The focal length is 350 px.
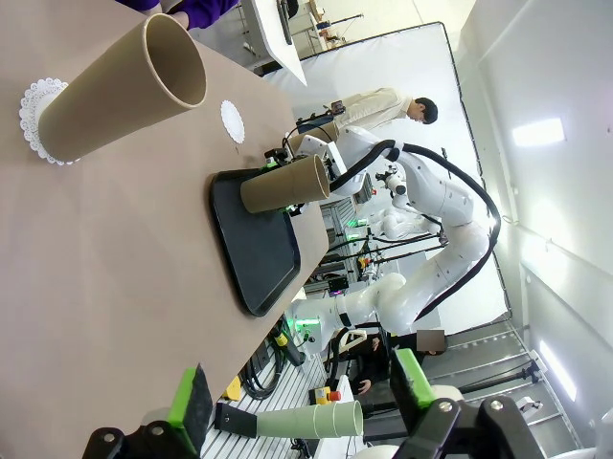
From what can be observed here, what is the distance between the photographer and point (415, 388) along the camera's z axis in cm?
10.9

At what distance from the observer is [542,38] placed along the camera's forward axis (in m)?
2.054

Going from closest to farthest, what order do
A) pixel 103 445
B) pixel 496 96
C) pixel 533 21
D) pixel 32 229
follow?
pixel 103 445 → pixel 32 229 → pixel 533 21 → pixel 496 96

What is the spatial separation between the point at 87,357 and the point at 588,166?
10.176ft

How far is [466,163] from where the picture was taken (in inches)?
126.46

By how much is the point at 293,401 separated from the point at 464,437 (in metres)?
1.034

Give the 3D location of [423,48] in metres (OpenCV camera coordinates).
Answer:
(1.242, -1.908, 3.014)

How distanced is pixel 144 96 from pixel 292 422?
71.0 cm

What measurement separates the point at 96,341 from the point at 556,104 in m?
3.307

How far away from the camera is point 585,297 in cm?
235.6

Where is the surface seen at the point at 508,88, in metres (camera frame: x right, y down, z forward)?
(2.182, -1.564, 2.980)

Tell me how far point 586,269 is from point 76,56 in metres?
3.441

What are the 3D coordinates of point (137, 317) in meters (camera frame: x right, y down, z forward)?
(-0.173, 0.086, 0.332)

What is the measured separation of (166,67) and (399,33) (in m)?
3.532

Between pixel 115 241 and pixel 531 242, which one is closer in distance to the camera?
pixel 115 241

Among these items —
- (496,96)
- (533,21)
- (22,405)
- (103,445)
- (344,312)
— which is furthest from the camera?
(496,96)

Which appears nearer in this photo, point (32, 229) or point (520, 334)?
point (32, 229)

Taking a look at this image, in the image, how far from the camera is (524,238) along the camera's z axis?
3.508 meters

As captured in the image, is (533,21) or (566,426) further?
(566,426)

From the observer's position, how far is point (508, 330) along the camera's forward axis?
414.0 cm

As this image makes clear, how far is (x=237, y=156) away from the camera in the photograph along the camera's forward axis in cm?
70.8

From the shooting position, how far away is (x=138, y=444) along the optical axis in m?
0.082

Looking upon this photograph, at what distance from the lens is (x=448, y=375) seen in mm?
3719
